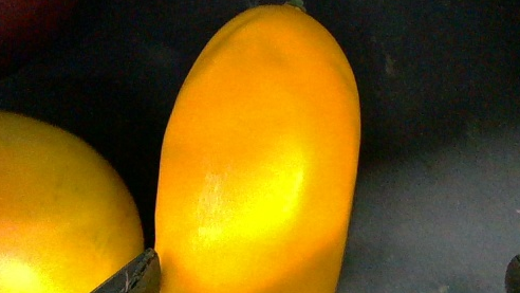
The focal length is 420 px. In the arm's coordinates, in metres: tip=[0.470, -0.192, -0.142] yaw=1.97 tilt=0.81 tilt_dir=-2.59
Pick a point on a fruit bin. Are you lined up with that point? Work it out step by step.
Fruit bin: at (461, 19)
Going straight down, the gripper lands at: (331, 268)
Offset right in the image ~ 0.043 m
Offset up in the image ~ 0.085 m
Image right, in the arm's axes = (cos(yaw), sin(yaw)) = (cos(1.97), sin(1.97)) = (-0.389, 0.921)
Image up, in the arm's axes = (-sin(yaw), cos(yaw)) = (-0.921, -0.389)
Move = offset right * image right + offset up * image up = 0.043 * (-0.389, 0.921) + 0.085 * (-0.921, -0.389) = (-0.095, 0.007) m
Target = tip + move = (0.470, -0.192) + (-0.095, 0.007) = (0.375, -0.185) m
Distance to move = sqrt((-0.095)**2 + 0.007**2) = 0.095 m
Lined up (within 0.02 m)? 0.095 >= 0.02, so no
